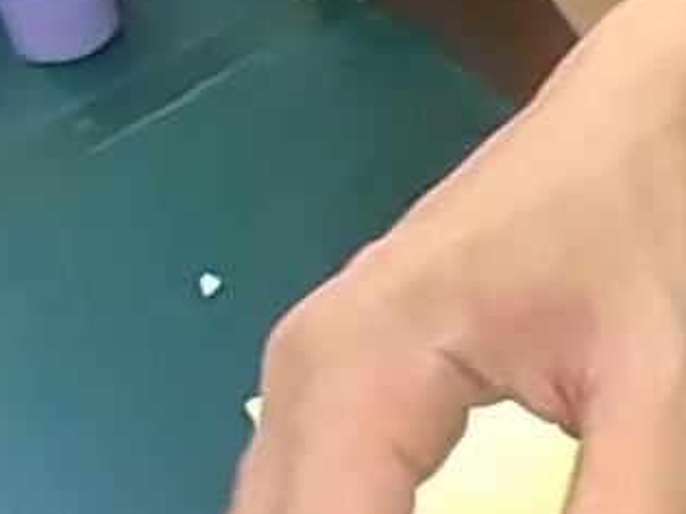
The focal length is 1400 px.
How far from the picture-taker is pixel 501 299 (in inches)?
9.12

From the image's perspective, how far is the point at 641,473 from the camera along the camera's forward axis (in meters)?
0.23

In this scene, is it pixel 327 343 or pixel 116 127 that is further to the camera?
pixel 116 127

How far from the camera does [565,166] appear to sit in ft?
0.82

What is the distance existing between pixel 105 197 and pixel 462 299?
0.25 m

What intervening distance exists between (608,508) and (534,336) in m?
0.03

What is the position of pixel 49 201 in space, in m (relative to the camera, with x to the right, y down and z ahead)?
(-0.094, -0.018, 0.460)

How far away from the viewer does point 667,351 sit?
231 mm

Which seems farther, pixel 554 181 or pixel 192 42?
pixel 192 42

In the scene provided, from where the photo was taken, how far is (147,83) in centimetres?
48.9

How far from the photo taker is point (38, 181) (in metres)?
0.47

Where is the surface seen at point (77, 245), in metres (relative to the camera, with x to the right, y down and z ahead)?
(-0.082, -0.004, 0.446)

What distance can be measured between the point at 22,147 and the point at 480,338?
285 mm

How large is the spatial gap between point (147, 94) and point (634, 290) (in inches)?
11.19

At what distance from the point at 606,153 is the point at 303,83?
243mm

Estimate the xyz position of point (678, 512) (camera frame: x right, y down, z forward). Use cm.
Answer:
(5.4, 4.1, 22.8)

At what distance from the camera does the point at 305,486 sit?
22.6cm

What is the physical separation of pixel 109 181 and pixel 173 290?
52mm

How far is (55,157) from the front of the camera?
0.47m

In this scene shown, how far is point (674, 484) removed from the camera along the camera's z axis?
0.23 metres
